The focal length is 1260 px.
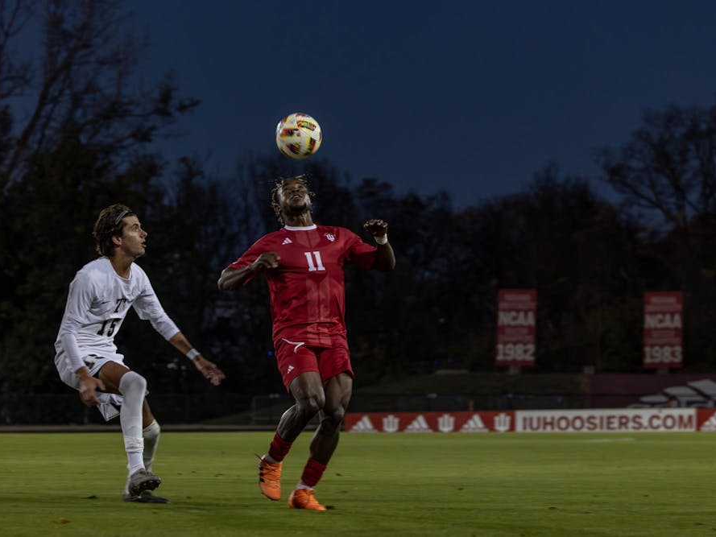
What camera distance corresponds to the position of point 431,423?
40.9 meters

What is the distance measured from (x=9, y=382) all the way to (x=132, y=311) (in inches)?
225

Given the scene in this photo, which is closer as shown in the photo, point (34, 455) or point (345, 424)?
point (34, 455)

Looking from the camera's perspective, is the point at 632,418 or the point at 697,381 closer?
the point at 632,418

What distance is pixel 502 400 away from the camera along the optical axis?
151ft

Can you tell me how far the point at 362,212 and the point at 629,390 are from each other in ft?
76.7

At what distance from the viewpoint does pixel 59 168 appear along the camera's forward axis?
51.3m

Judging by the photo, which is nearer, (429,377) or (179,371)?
(179,371)

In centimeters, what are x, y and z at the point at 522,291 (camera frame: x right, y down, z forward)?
(673, 96, 5142)

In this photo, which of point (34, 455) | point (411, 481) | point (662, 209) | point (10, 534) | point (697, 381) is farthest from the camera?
point (662, 209)

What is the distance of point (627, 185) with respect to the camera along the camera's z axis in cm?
7934

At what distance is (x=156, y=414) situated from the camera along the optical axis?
47.1 m

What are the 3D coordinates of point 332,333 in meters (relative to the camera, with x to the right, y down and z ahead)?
(-0.20, 0.51, 9.82)

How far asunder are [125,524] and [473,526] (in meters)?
2.24

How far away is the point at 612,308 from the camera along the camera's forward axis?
73467 millimetres

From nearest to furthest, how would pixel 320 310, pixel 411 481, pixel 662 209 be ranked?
pixel 320 310
pixel 411 481
pixel 662 209

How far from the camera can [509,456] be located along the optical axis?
66.8ft

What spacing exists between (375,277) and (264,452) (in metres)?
52.2

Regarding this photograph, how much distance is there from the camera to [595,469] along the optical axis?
52.3ft

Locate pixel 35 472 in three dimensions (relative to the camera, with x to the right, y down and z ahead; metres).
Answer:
(-3.69, 2.33, 14.38)

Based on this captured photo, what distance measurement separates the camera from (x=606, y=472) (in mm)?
15337

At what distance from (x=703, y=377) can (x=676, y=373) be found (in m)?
1.36

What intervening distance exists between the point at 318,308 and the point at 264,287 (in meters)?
53.2
